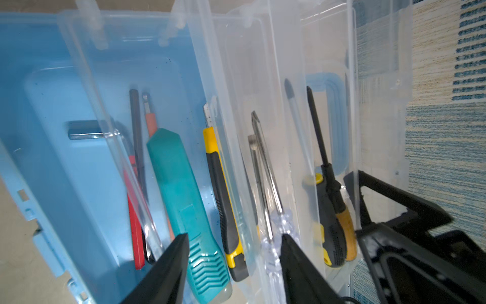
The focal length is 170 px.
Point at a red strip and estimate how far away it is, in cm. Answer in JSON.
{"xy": [135, 224], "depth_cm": 19.8}
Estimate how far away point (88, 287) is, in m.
0.125
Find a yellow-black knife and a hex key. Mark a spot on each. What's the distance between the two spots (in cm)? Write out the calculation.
Yellow-black knife: at (223, 197), depth ≈ 15.3 cm
Hex key: at (89, 132), depth ≈ 17.2 cm
Difference across the image ≈ 14.7 cm
Depth difference = 17.2 - 15.3 = 1.9 cm
Straight-line distance = √(difference across the image² + depth difference²) = √(14.7² + 1.9²) = 14.8 cm
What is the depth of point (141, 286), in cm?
6.1
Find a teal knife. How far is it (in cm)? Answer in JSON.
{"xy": [184, 197], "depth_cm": 13.7}
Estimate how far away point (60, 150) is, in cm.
16.2
